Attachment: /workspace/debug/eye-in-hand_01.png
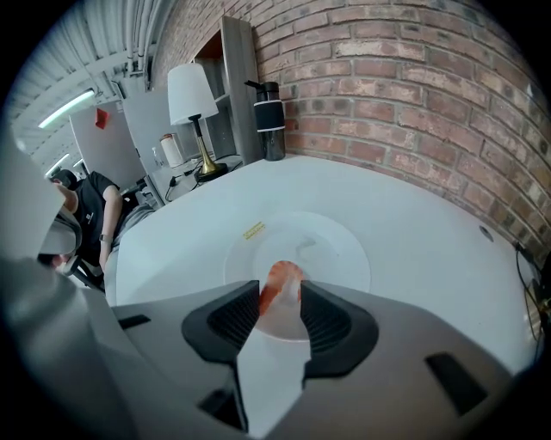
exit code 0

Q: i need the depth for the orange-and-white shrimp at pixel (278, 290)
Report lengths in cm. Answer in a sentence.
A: It's 11.3 cm away.
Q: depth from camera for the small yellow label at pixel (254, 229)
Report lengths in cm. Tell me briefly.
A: Roughly 16.5 cm from the viewpoint.
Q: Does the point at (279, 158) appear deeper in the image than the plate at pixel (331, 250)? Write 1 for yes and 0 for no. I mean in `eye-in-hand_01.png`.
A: 1
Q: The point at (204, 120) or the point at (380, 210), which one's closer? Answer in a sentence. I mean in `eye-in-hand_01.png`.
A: Pretty sure it's the point at (380, 210).
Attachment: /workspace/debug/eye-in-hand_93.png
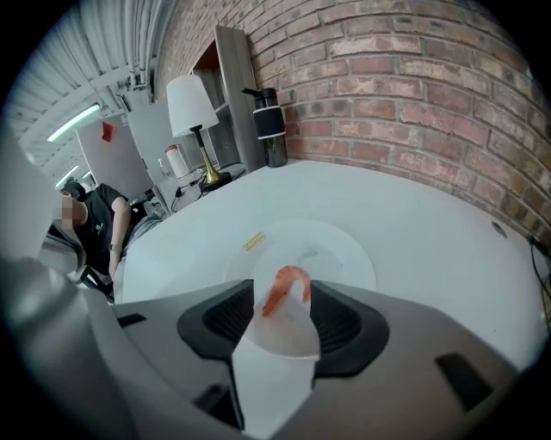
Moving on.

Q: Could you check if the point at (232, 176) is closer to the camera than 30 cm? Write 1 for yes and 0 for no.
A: 0
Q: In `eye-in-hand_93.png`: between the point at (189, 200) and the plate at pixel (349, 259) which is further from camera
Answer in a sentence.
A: The point at (189, 200) lies farther out.
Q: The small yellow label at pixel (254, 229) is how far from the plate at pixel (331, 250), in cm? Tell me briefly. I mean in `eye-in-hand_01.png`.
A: About 9.7 cm.
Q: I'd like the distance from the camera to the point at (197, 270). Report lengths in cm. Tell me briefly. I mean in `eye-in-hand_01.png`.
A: Roughly 13.8 cm from the viewpoint.
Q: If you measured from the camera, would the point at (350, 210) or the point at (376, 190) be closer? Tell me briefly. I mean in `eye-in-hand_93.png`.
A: the point at (350, 210)
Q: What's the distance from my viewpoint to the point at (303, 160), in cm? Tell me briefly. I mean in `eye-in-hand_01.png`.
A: Approximately 40.7 cm.
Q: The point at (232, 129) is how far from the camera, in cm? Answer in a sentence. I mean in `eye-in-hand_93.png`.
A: Its depth is about 59.2 cm.
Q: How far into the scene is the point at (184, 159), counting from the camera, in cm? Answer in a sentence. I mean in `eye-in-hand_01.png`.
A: Its depth is about 75.2 cm.
